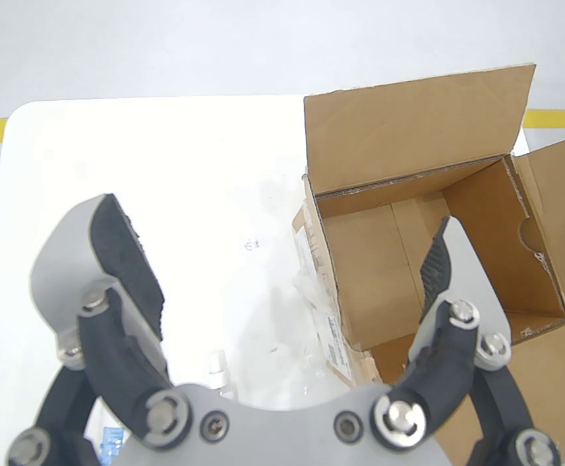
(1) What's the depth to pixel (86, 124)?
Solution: ~0.529 m
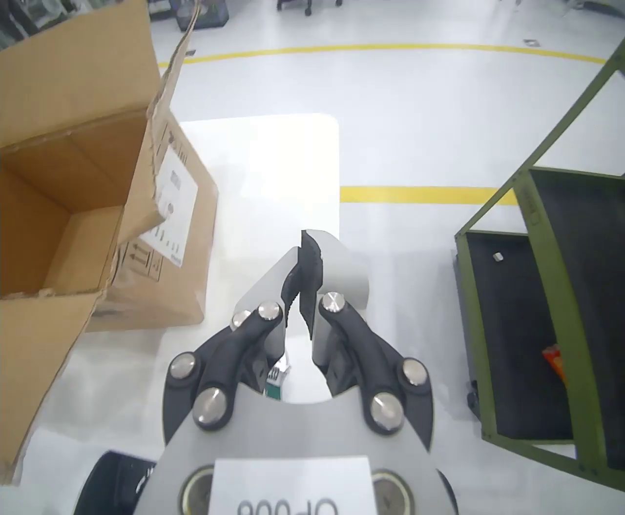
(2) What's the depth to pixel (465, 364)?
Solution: ~0.769 m
